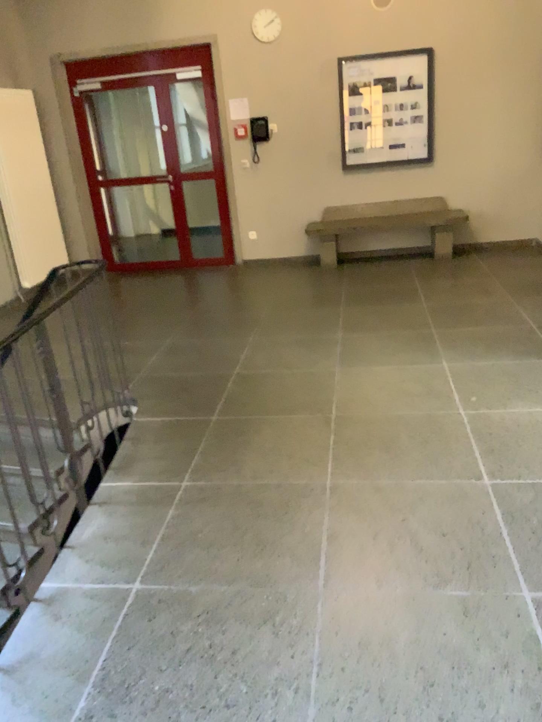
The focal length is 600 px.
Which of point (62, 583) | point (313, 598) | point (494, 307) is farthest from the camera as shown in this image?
point (494, 307)

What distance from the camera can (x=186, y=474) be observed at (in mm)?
2953

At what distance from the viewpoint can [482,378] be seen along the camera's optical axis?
12.0ft

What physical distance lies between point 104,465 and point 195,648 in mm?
1295

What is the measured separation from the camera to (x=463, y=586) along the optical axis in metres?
2.08

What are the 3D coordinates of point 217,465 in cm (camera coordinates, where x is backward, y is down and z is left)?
(-300, 56, 26)

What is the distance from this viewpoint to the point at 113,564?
2.37m

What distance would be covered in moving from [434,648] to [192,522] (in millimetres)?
1123

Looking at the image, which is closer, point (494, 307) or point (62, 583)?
point (62, 583)

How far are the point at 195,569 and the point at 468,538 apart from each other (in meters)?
1.05

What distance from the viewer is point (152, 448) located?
3219 millimetres

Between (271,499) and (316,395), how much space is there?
1.09m

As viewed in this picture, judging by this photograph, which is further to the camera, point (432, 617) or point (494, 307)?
point (494, 307)

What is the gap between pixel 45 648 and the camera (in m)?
2.01

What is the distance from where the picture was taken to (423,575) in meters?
2.15

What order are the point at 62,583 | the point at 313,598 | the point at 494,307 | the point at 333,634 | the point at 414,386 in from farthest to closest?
the point at 494,307, the point at 414,386, the point at 62,583, the point at 313,598, the point at 333,634

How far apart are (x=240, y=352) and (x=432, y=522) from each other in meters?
2.33

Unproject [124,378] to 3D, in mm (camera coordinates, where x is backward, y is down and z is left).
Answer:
(-3461, 142, 833)

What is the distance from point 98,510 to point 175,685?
105cm

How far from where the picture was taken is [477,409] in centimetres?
328

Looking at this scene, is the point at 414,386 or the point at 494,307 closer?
the point at 414,386

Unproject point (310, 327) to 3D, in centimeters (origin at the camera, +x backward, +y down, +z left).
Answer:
(-484, -21, -33)

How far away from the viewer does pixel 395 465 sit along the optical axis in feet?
9.32
